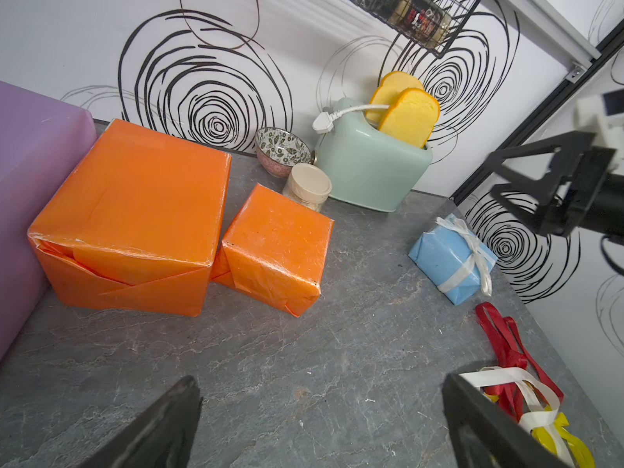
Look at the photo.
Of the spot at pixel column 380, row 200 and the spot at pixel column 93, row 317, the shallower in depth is the spot at pixel column 93, row 317.
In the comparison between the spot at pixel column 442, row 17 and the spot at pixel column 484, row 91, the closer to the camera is the spot at pixel column 442, row 17.
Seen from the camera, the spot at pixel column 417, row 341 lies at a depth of 438 millimeters.
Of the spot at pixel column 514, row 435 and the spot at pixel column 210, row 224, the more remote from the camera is the spot at pixel column 210, row 224.
